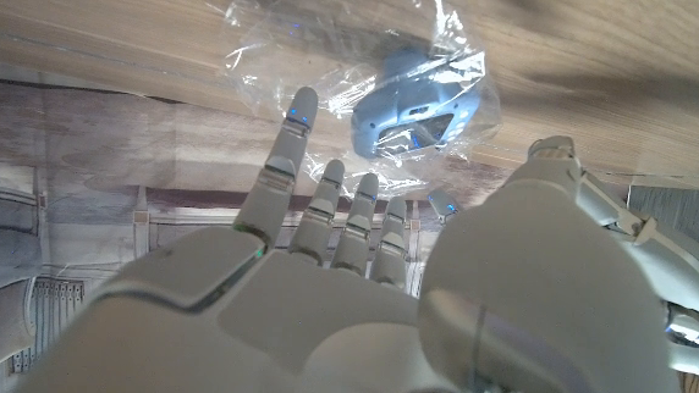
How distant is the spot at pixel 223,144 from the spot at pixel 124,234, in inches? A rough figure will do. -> ~10 in
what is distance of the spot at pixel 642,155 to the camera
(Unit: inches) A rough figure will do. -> ~12 in
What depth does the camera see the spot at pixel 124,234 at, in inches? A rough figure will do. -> ~23 in
